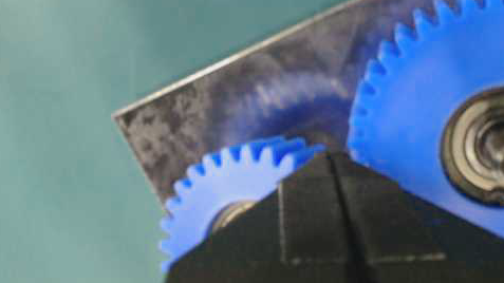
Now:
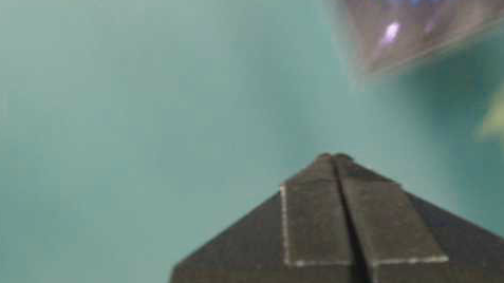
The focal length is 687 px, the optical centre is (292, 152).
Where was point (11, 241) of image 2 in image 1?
out of view
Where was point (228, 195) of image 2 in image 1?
out of view
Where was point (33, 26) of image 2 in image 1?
out of view
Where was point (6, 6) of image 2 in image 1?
out of view
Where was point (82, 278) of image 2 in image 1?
out of view
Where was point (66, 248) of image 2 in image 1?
out of view
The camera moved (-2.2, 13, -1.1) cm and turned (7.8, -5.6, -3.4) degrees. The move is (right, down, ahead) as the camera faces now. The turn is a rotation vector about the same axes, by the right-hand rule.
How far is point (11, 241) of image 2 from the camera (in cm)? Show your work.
Same point in image 1: out of view, so can't triangulate
Depth by eye ≈ 31.7 cm
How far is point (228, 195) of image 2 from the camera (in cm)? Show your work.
Same point in image 1: out of view, so can't triangulate
Depth by eye ≈ 29.4 cm
